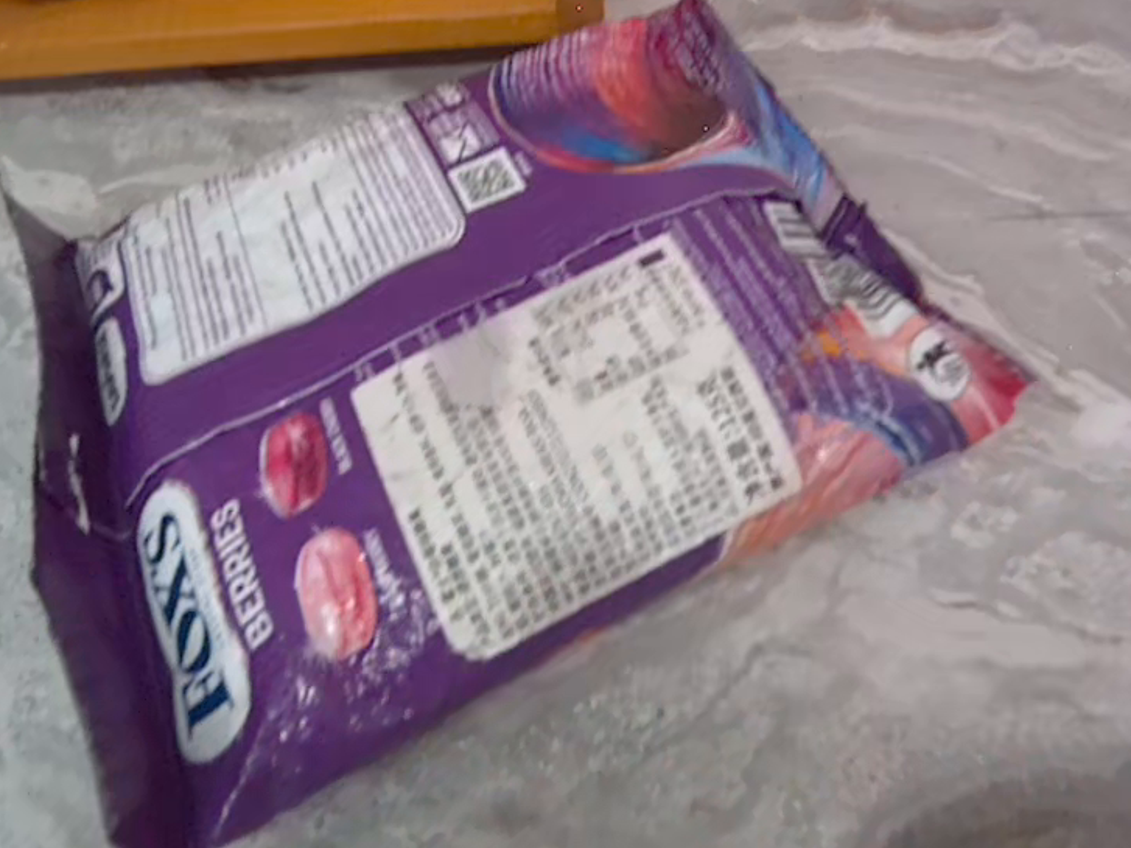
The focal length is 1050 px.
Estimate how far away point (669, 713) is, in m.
0.167
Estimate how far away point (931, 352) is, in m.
0.173
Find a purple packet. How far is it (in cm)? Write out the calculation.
Pixel: (487, 364)
Endpoints: (39, 591), (820, 155)
Size in the image = sqrt((820 - 39)^2 + (591 - 155)^2) = 894 px
True size ≈ 15.1 cm
Distance from the camera = focal length * true size / size in the image = 1050 * 15.1 / 894 = 17.7 cm
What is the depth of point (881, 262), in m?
0.186
